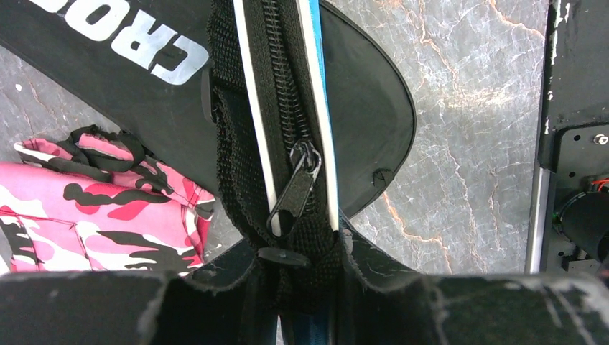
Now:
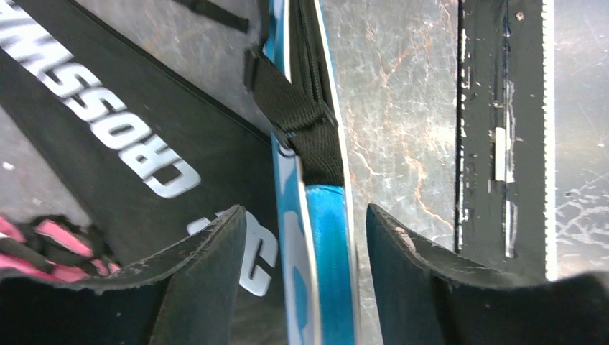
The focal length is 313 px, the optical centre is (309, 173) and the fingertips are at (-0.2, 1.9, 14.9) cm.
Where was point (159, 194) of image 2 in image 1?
[171, 82]
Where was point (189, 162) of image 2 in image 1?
[189, 36]
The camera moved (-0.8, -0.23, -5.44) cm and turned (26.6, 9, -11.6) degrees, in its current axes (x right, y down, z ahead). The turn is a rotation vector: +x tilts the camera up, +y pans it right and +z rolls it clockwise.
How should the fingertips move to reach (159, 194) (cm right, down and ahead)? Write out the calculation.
In image 1: (171, 82)
Lens distortion: small
With the camera's turn undone = (171, 82) rotated by (-26.6, -9, 11.6) degrees = (123, 196)
Disparity in x = 123 − 159 = -36 px
Pixels from centre = 123 − 309 = -186 px
Depth = (focal length × move right − pixels from centre × move ahead) / disparity = (313 × (-0.8) − (-186) × (-5.44)) / (-36) = (-250.4 − 1011.84) / (-36) = -1262.24 / (-36) = 35.1 cm
Right of the camera = (x − centre x) × depth / focal length = (159 − 309) × 35.1 / 313 = -16.8 cm
Down from the camera = (y − centre y) × depth / focal length = (194 − 173) × 35.1 / 313 = 2.4 cm
Offset = (right, down, depth) − fingertips = (-16.8, 2.4, 35.1) − (-0.2, 1.9, 14.9) = (-16.6, 0.5, 20.2) cm
Would the fingertips close on that exact spot? no
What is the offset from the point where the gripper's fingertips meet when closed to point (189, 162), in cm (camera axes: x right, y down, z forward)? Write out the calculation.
In image 1: (189, 36)
Lens distortion: small
With the camera's turn undone = (189, 36) rotated by (-26.6, -9, 11.6) degrees = (160, 160)
Disparity in x = 160 − 189 = -29 px
Pixels from centre = 160 − 309 = -149 px
Depth = (focal length × move right − pixels from centre × move ahead) / disparity = (313 × (-0.8) − (-149) × (-5.44)) / (-29) = (-250.4 − 810.56) / (-29) = -1060.96 / (-29) = 36.6 cm
Right of the camera = (x − centre x) × depth / focal length = (189 − 309) × 36.6 / 313 = -14.0 cm
Down from the camera = (y − centre y) × depth / focal length = (162 − 173) × 36.6 / 313 = -1.3 cm
Offset = (right, down, depth) − fingertips = (-14.0, -1.3, 36.6) − (-0.2, 1.9, 14.9) = (-13.8, -3.2, 21.7) cm
Would the fingertips close on that exact spot? no
